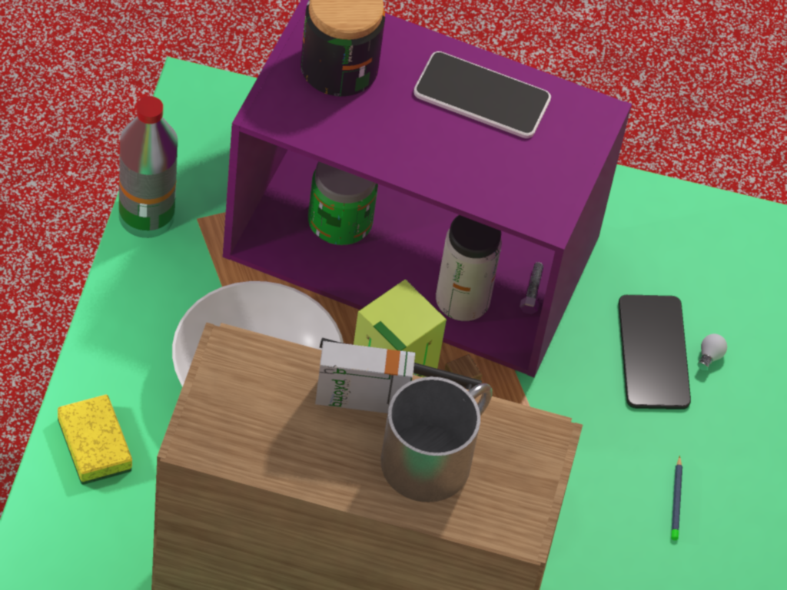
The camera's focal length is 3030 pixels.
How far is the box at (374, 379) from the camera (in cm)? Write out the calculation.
Physical size ≈ 8.4 cm
Edges: (319, 372), (406, 383)
Apparent size = sqrt((406 - 319)^2 + (383 - 372)^2) = 88 px
Distance = focal length * physical size / apparent size = 3030 * 8.4 / 88 = 289.2 cm
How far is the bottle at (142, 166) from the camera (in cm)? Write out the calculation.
Physical size ≈ 6.5 cm
Edges: (119, 166), (176, 167)
Apparent size = sqrt((176 - 119)^2 + (167 - 166)^2) = 57 px
Distance = focal length * physical size / apparent size = 3030 * 6.5 / 57 = 345.5 cm
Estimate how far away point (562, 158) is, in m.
3.358
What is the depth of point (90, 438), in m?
3.377
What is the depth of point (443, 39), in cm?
343.9
